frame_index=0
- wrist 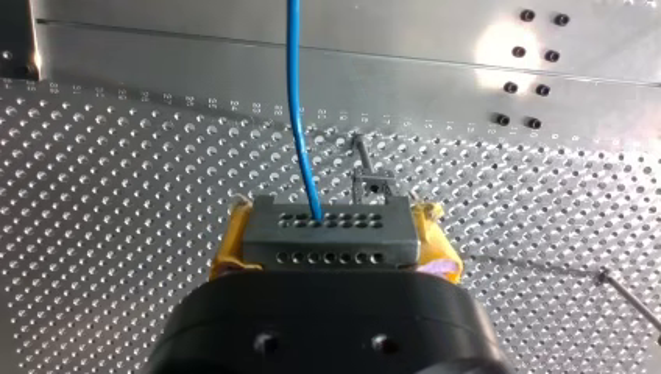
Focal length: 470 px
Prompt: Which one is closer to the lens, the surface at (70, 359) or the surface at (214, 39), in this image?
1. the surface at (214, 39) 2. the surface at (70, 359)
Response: 1

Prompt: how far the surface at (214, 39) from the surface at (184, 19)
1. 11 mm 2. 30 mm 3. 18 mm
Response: 2

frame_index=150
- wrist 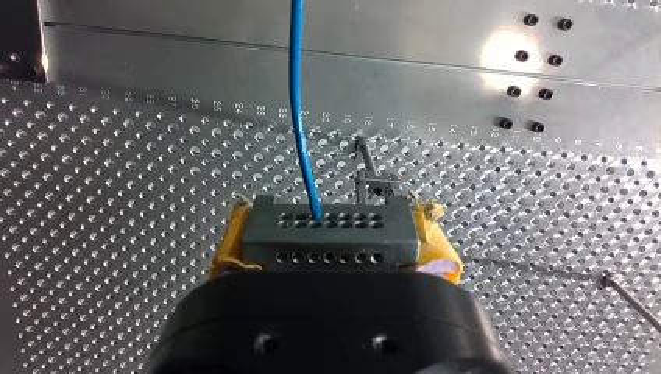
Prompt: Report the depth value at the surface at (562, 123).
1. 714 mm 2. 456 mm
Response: 2

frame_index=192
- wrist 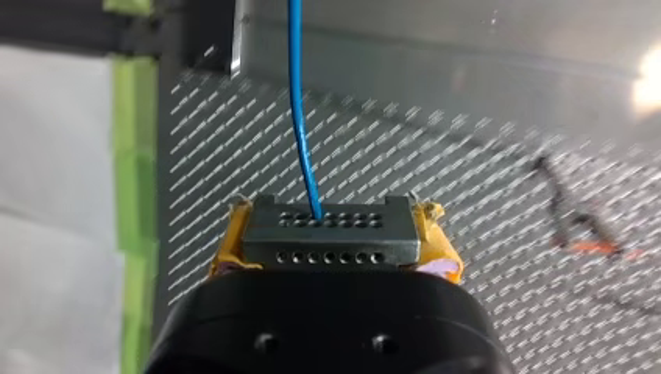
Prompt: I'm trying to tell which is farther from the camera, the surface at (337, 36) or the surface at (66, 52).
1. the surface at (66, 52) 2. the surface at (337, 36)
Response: 1

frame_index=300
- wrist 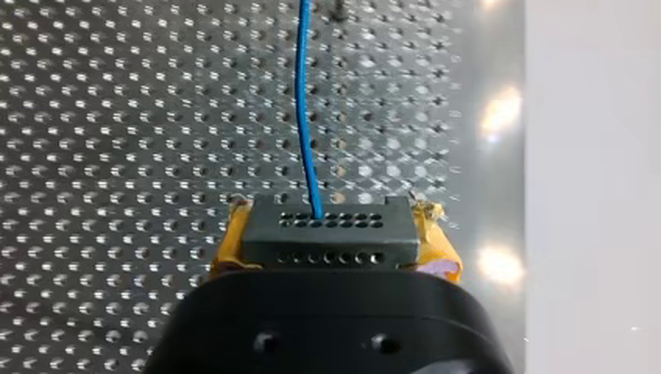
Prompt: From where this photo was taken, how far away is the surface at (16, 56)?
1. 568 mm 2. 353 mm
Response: 2

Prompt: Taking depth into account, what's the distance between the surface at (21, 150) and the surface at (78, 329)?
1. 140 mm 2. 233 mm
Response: 1

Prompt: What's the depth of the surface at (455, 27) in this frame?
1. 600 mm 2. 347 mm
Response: 2

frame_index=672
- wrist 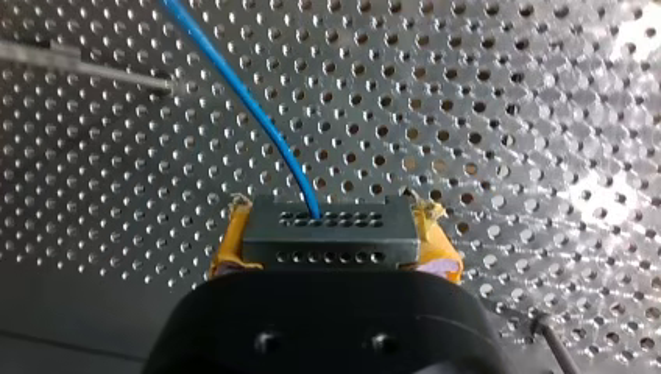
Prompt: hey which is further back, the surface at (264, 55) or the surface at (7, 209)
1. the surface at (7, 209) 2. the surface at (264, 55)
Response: 1

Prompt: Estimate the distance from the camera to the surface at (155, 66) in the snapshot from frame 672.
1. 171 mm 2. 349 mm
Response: 2

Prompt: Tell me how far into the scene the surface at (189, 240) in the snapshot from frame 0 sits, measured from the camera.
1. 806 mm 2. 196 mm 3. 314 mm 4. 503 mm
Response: 4

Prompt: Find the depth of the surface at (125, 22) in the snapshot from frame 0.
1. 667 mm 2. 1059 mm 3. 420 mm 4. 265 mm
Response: 3

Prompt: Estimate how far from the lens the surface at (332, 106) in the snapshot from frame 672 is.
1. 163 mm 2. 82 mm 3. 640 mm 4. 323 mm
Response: 4

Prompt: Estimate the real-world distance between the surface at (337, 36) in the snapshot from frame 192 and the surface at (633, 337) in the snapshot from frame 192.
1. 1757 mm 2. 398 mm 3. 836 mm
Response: 2

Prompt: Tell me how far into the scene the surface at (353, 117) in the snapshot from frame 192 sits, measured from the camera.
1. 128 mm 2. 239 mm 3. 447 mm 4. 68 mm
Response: 3

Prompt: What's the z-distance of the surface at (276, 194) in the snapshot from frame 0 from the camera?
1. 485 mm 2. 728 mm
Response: 1

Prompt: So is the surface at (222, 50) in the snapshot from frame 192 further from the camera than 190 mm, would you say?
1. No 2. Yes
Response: 2

